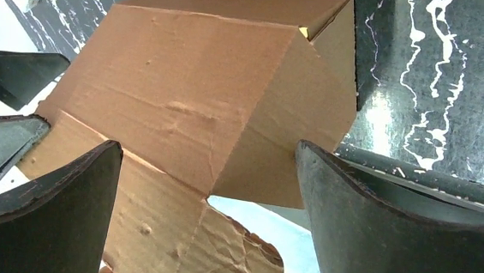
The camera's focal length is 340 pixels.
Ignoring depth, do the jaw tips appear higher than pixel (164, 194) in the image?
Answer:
yes
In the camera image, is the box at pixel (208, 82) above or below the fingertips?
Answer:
above
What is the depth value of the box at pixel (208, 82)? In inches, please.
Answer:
6.8 in
